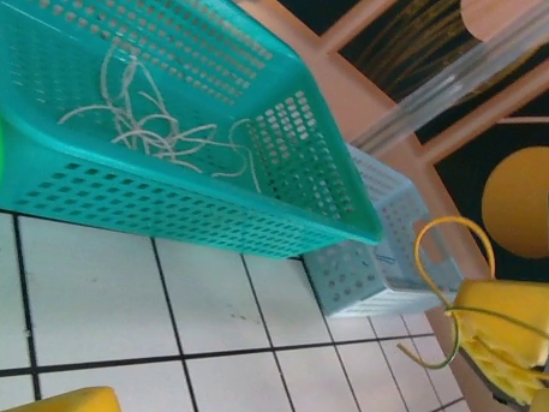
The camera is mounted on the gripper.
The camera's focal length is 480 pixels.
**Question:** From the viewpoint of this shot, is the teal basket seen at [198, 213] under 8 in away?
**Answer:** no

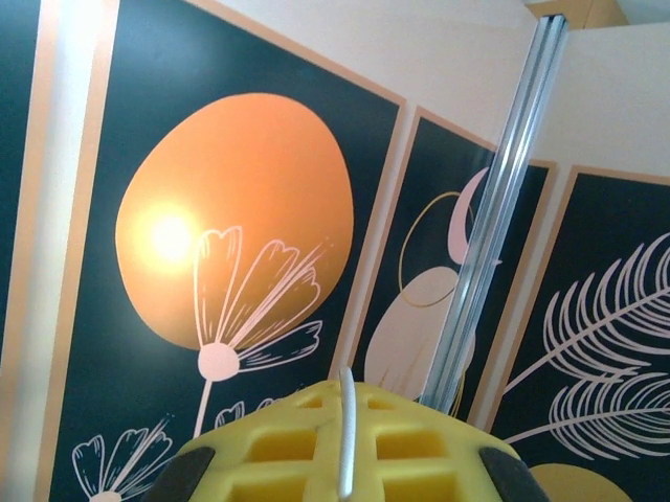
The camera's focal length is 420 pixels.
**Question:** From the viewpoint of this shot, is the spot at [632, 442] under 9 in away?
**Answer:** no

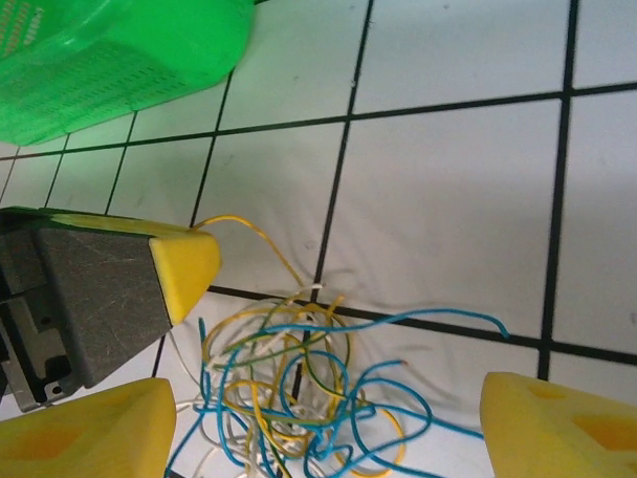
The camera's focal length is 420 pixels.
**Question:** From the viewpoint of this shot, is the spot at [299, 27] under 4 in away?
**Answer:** no

